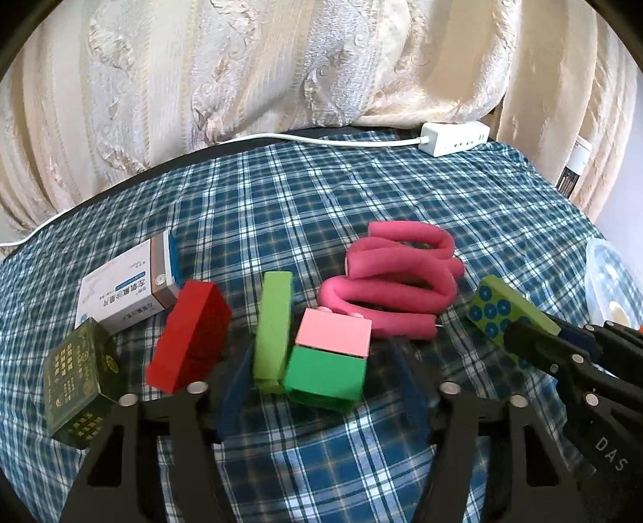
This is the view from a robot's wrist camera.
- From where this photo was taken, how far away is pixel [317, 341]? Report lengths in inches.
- 4.1 inches
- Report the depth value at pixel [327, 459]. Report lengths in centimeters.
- 9.3 centimeters
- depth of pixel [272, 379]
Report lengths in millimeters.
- 95 millimeters
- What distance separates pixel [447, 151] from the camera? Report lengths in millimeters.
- 313 millimeters
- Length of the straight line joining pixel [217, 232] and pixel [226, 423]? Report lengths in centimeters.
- 16.8 centimeters
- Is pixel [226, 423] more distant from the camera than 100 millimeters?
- no
